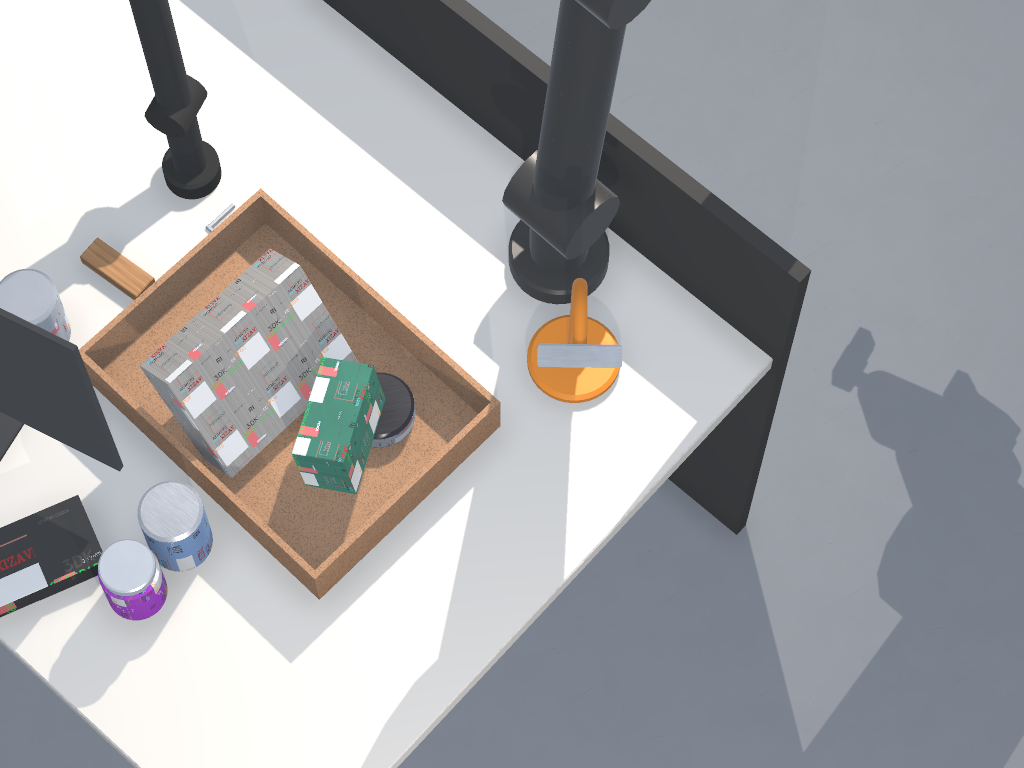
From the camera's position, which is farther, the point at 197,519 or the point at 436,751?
the point at 436,751

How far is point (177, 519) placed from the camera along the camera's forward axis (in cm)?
284.7

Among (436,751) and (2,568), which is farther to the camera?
(436,751)

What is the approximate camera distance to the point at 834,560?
11.786 feet

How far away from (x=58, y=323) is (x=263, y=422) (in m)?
0.274

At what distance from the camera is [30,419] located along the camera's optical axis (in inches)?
112.90

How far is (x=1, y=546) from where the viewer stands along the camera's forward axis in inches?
114.75

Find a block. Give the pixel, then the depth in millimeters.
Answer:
(116, 269), 3067 millimeters

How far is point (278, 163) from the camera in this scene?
3.146 meters

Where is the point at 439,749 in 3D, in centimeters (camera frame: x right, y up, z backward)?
(-9.9, -50.2, -348.5)

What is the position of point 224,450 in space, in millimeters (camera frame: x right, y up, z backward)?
(-331, -77, -2926)

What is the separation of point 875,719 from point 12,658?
1199 mm

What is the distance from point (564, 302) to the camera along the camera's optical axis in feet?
10.051

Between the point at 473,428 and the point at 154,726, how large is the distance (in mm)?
495

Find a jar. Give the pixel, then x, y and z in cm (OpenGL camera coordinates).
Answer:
(132,579), at (-42.3, -21.8, -283.0)

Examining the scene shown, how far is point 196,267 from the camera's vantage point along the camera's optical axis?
3.043 m

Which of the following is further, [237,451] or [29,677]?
[29,677]

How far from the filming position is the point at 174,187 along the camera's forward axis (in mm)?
3104

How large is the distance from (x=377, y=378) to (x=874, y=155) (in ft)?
3.951
